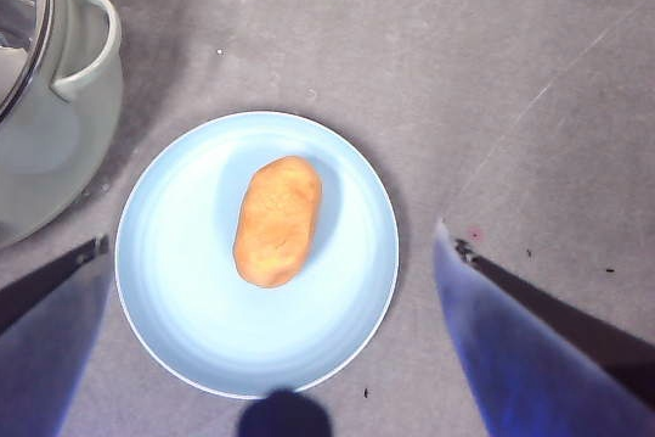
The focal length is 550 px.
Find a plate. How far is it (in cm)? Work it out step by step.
Position in the image: (240, 340)
Opposite edges: (257, 112), (257, 397)
Apparent span = 397 - 112 = 285 px
Physical span ≈ 20.0 cm
Distance = focal length · physical span / apparent span = 550 · 20.0 / 285 = 38.6 cm
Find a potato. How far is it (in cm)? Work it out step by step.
Position in the image: (281, 205)
Opposite edges: (264, 287), (290, 155)
Apparent span = √((290 - 264)² + (287 - 155)²) = 135 px
Physical span ≈ 9.0 cm
Distance = focal length · physical span / apparent span = 550 · 9.0 / 135 = 36.7 cm
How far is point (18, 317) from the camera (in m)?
0.088
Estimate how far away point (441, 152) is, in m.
0.420
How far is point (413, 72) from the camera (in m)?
0.445
